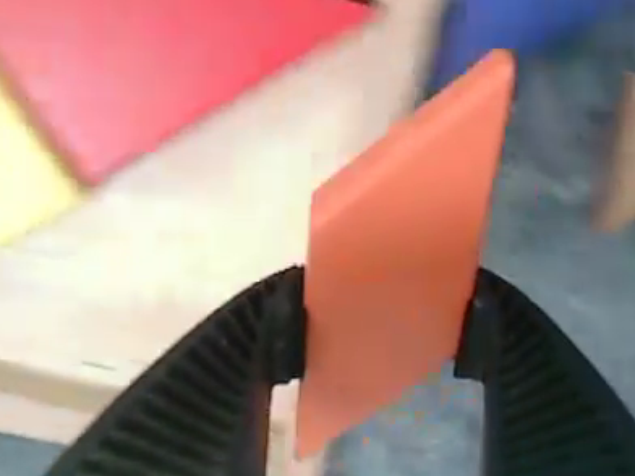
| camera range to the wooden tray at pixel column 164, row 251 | 6 inches |
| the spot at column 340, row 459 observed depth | 7 inches |
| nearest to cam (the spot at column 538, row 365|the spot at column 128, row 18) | the spot at column 538, row 365 |
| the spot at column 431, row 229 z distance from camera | 4 inches |
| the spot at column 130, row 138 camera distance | 6 inches |
